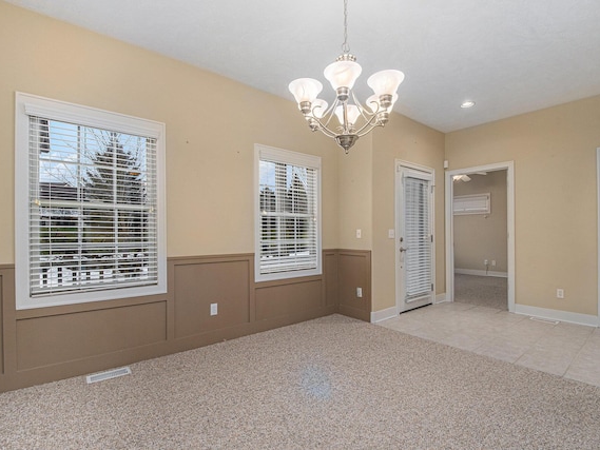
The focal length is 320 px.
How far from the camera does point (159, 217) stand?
3.05 meters

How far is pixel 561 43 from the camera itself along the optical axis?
2723 millimetres

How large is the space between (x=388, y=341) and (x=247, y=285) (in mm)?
1658

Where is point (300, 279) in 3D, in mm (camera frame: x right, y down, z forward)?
(3, 704, 4115)

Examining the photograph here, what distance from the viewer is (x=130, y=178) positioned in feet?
9.63

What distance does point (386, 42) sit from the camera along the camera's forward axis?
2759 millimetres

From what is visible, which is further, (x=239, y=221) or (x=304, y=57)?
(x=239, y=221)

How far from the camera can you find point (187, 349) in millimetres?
3197

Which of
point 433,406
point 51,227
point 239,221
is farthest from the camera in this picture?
point 239,221

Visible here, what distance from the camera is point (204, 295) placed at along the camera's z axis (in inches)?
131

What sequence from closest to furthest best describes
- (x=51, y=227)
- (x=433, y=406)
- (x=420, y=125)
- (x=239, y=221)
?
(x=433, y=406)
(x=51, y=227)
(x=239, y=221)
(x=420, y=125)

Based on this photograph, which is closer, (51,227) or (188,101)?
(51,227)

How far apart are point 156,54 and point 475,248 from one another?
8137 mm

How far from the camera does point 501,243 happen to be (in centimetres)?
767

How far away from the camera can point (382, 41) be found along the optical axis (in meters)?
2.75

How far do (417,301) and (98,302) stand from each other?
4.03 m

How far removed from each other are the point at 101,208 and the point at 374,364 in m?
2.72

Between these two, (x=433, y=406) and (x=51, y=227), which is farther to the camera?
(x=51, y=227)

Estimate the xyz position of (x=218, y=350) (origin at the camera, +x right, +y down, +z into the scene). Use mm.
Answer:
(-800, 1242, 3194)

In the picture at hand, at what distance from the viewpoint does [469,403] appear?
7.06 ft

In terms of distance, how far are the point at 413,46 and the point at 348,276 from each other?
9.21ft

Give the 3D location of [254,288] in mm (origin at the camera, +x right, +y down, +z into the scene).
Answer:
(-518, 728, 3700)

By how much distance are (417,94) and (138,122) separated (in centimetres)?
307
